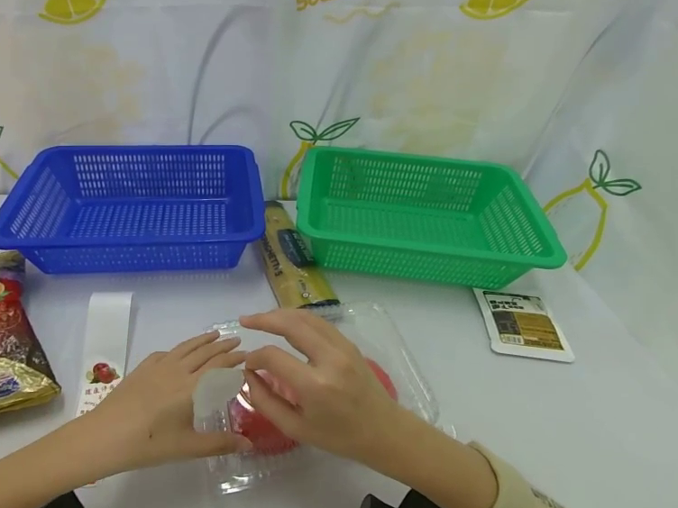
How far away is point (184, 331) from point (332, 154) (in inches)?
15.29

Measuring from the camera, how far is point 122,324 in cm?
45.7

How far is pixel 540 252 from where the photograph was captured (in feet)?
1.956

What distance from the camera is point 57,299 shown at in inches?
20.20

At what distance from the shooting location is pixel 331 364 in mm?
283

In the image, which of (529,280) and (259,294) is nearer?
(259,294)

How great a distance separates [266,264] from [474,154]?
15.92 inches

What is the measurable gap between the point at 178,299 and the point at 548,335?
1.536 feet

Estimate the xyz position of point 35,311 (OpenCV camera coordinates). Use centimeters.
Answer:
(-38.7, 8.4, 49.4)

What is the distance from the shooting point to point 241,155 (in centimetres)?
66.4

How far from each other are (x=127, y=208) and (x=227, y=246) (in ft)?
0.765

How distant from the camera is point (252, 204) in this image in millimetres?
566

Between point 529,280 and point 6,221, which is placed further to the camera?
point 529,280

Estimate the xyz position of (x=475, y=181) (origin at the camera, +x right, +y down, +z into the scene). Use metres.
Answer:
(0.219, -0.133, 0.736)

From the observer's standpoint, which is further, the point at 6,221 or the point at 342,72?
the point at 342,72

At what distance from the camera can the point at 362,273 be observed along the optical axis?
25.08 inches

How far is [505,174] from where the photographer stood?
723 mm

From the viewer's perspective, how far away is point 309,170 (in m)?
0.634

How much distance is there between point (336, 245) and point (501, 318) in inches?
9.08

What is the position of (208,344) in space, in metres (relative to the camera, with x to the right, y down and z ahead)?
(-0.115, 0.090, 0.370)

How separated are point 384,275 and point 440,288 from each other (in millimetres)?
78
